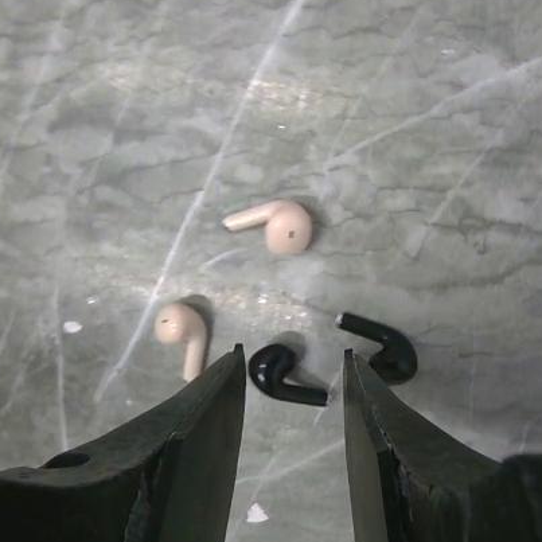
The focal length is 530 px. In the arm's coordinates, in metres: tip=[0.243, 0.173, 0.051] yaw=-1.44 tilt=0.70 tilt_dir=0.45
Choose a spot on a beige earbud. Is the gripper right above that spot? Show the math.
Beige earbud: at (288, 222)
Going straight down, the gripper lands at: (327, 329)
Offset right in the picture ~ -0.011 m
Offset up in the picture ~ 0.038 m
Picture right, in the arm's axes = (cos(yaw), sin(yaw)) = (cos(-1.44), sin(-1.44)) = (0.130, -0.991)
Picture up, in the arm's axes = (-sin(yaw), cos(yaw)) = (0.991, 0.130)
Move = offset right * picture right + offset up * picture up = -0.011 * (0.130, -0.991) + 0.038 * (0.991, 0.130) = (0.036, 0.016) m
New position = tip + move = (0.243, 0.173) + (0.036, 0.016) = (0.279, 0.189) m
Distance to move = sqrt(0.036**2 + 0.016**2) = 0.039 m
Lined up (within 0.02 m)? 0.039 >= 0.02, so no
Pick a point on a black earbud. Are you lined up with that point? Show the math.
Black earbud: at (396, 363)
Going straight down, the gripper lands at: (327, 329)
Offset right in the picture ~ 0.025 m
Offset up in the picture ~ -0.007 m
Picture right, in the arm's axes = (cos(yaw), sin(yaw)) = (cos(-1.44), sin(-1.44)) = (0.130, -0.991)
Picture up, in the arm's axes = (-sin(yaw), cos(yaw)) = (0.991, 0.130)
Move = offset right * picture right + offset up * picture up = 0.025 * (0.130, -0.991) + (-0.007) * (0.991, 0.130) = (-0.004, -0.026) m
New position = tip + move = (0.243, 0.173) + (-0.004, -0.026) = (0.239, 0.147) m
Distance to move = sqrt((-0.004)**2 + (-0.026)**2) = 0.026 m
Lined up (within 0.02 m)? 0.026 >= 0.02, so no
